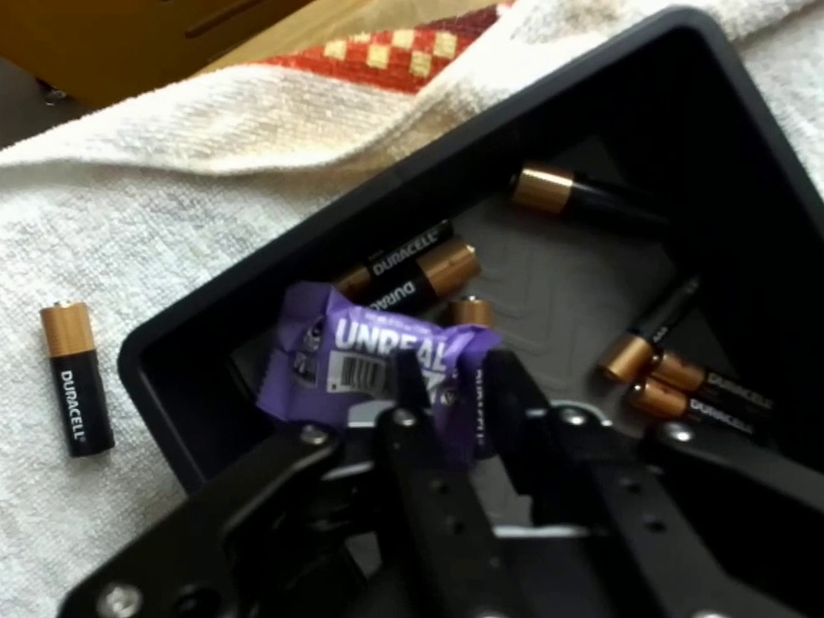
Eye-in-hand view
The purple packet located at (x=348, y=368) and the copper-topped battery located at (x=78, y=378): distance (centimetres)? Around 8.8 cm.
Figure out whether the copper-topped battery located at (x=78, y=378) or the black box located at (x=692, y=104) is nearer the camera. The black box.
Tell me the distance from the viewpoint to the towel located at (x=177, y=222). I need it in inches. Around 8.0 in.
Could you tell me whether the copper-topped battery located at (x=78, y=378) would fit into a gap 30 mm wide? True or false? True.
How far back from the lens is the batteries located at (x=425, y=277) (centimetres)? Around 18.7 cm.
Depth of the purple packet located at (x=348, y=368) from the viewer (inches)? Around 6.6 in.
